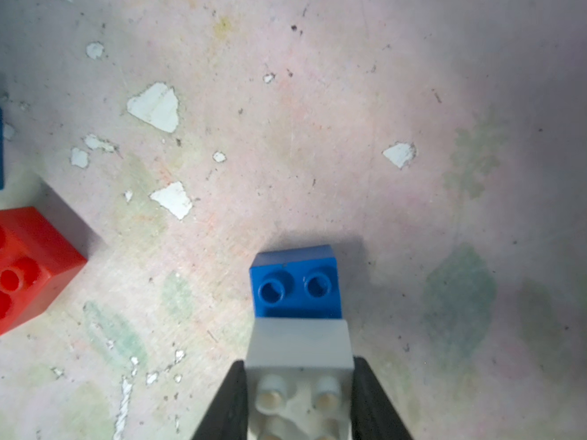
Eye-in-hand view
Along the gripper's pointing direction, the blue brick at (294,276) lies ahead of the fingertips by 0.8 inches.
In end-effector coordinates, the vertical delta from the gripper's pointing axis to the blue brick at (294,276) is 0.7 inches up.
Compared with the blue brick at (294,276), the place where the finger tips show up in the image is lower.
